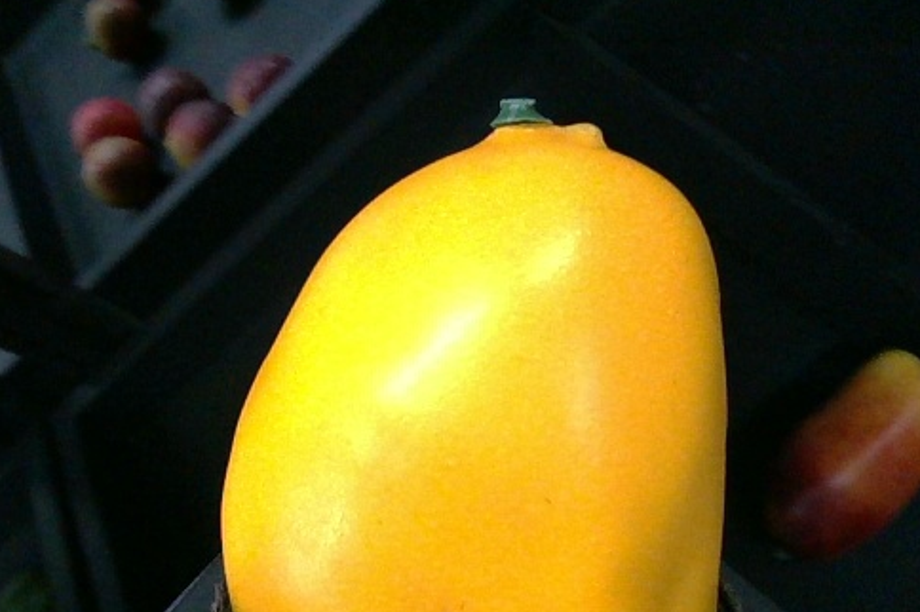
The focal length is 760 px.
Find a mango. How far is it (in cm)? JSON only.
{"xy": [483, 459], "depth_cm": 7.1}
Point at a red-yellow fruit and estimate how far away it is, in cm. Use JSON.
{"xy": [862, 453], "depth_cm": 40.0}
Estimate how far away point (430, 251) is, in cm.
7.8
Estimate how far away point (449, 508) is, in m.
0.072
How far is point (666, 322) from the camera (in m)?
0.077
